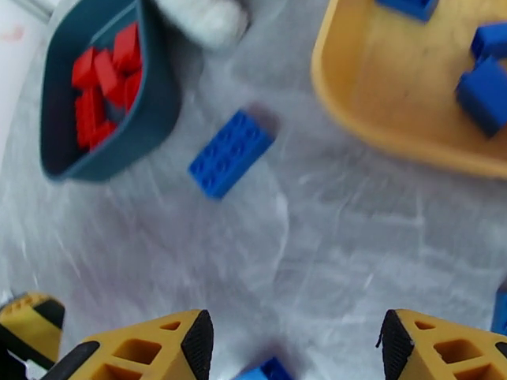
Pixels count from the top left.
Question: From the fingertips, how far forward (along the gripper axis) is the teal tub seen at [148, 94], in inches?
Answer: Close to 6.8 in.

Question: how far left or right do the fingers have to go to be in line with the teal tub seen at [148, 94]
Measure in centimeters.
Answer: I'd say 11.3 cm to the left.

